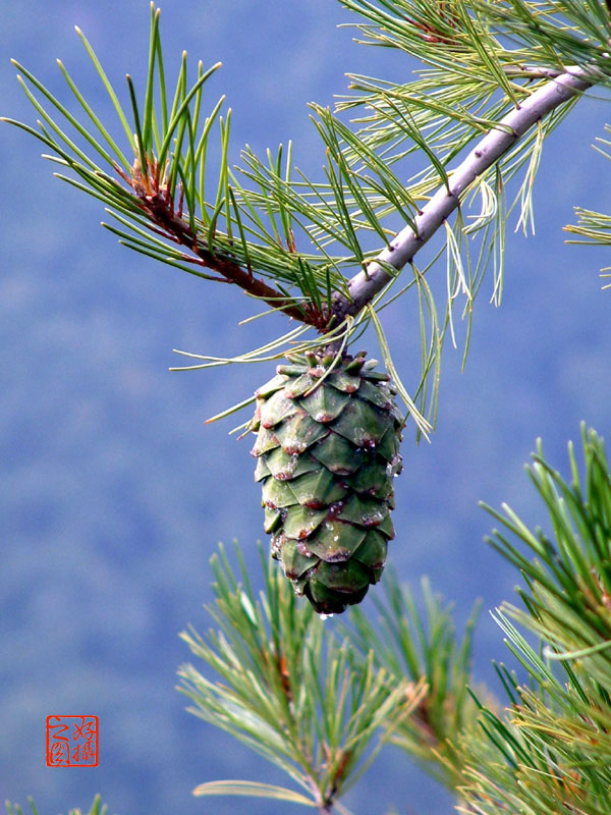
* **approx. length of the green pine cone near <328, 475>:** 104 millimetres
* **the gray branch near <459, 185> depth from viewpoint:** 532 millimetres
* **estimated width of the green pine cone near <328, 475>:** 59 millimetres
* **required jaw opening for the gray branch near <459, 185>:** 9 millimetres
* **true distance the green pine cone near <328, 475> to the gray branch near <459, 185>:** 131 millimetres
